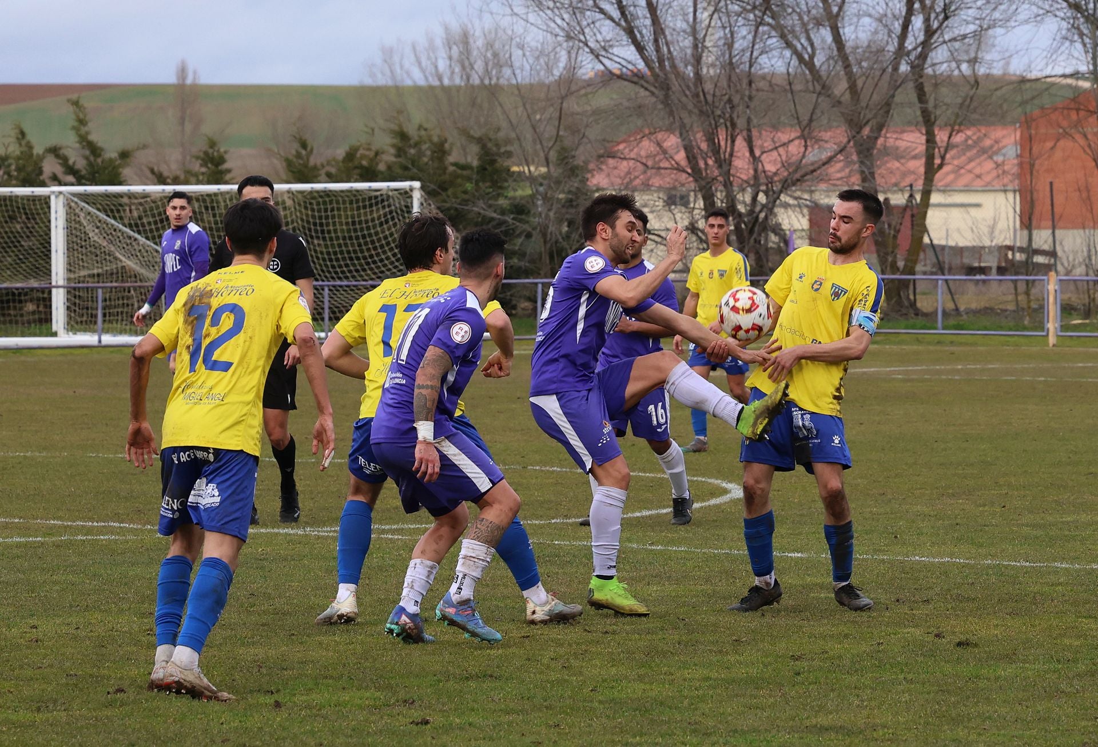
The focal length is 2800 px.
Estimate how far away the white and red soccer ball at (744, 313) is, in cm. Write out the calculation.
Endpoints: (747, 285), (747, 341)
Physical size ~ 30.8 cm
Apparent size = 341 - 285 = 56 px
Distance = focal length * physical size / apparent size = 2800 * 30.8 / 56 = 1540.0 cm
